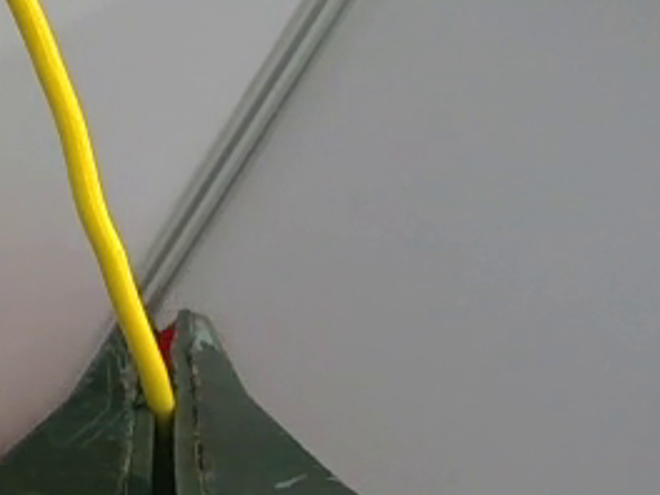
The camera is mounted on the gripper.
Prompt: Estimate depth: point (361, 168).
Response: 94.1cm

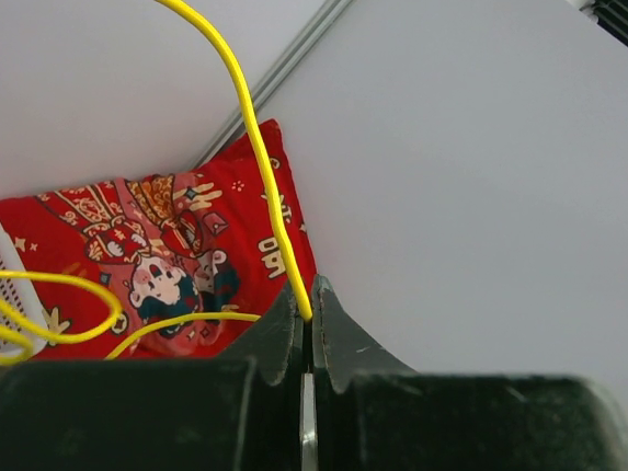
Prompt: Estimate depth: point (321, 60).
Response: 85.9cm

